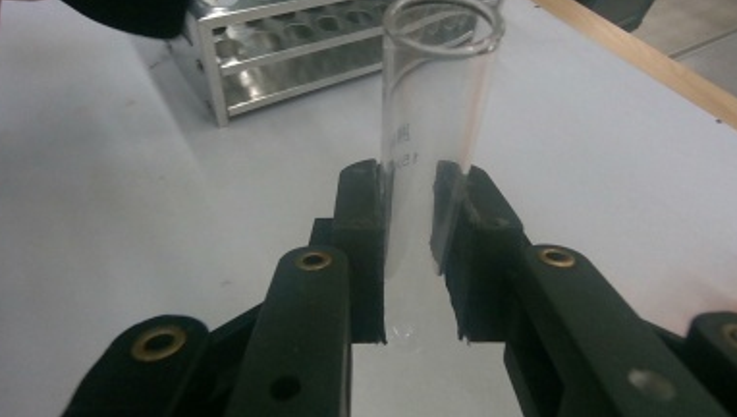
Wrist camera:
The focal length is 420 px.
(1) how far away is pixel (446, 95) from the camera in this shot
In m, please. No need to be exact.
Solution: 0.06 metres
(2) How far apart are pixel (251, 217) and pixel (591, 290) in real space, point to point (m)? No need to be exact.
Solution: 0.19 metres
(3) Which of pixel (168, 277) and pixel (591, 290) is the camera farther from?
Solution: Pixel (168, 277)
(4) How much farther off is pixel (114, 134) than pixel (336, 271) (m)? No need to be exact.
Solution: 0.18 metres
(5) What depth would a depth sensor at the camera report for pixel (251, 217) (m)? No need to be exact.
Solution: 0.23 metres
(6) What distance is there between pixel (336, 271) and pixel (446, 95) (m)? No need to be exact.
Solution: 0.03 metres
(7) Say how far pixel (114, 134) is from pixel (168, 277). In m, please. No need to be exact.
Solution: 0.11 metres
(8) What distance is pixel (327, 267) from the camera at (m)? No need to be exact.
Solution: 0.07 metres
